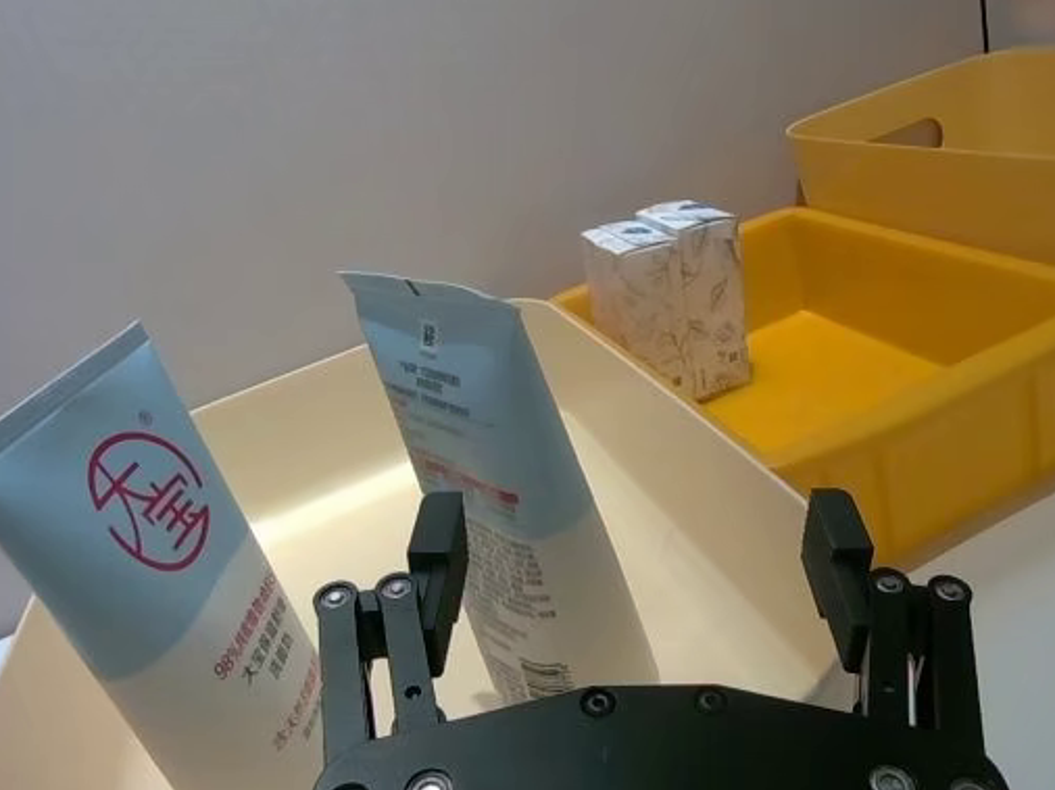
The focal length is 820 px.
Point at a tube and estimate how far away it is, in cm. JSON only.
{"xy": [94, 482], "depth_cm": 19.5}
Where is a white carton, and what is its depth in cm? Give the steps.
Position in the image: (701, 228)
Edge pixels: (682, 201), (738, 384)
Size in the image = √((738 − 682)² + (384 − 201)²) = 191 px
True size ≈ 10.7 cm
Distance from the camera = focal length × true size ÷ size in the image = 820 × 10.7 ÷ 191 = 45.9 cm
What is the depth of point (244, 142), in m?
0.415
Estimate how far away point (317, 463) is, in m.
0.469
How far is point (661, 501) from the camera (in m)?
0.367
